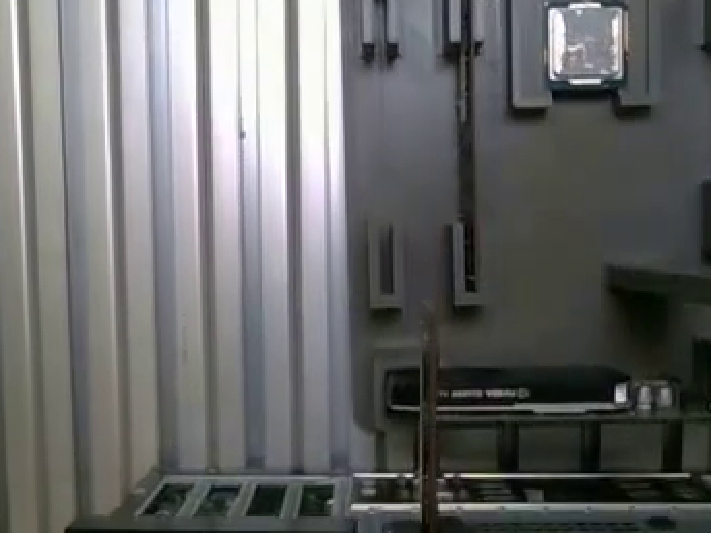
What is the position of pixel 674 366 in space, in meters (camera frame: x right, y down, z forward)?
(0.147, 0.046, 0.370)

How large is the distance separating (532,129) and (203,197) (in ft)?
0.493

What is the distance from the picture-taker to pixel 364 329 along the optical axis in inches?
14.57

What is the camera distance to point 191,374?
37.5cm

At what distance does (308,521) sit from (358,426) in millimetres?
124

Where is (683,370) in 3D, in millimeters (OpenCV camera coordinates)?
(151, 48, 371)

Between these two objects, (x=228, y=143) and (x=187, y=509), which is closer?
(x=187, y=509)

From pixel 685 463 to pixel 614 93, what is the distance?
0.575 ft

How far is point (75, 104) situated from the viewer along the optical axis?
1.223 feet

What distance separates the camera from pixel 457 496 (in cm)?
33.8

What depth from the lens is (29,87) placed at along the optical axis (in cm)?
37.2

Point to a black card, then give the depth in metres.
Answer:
[505,387], 0.300 metres

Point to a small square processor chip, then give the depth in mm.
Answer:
(585, 44), 355 mm

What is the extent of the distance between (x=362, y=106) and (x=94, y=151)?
0.401ft

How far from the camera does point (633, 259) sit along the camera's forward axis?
369 mm

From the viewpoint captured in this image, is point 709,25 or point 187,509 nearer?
point 187,509

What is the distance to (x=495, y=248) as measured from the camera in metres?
0.368

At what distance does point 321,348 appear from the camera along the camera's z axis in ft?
1.232

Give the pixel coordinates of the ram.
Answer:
[430, 441]

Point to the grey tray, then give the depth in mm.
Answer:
(536, 265), 368 mm
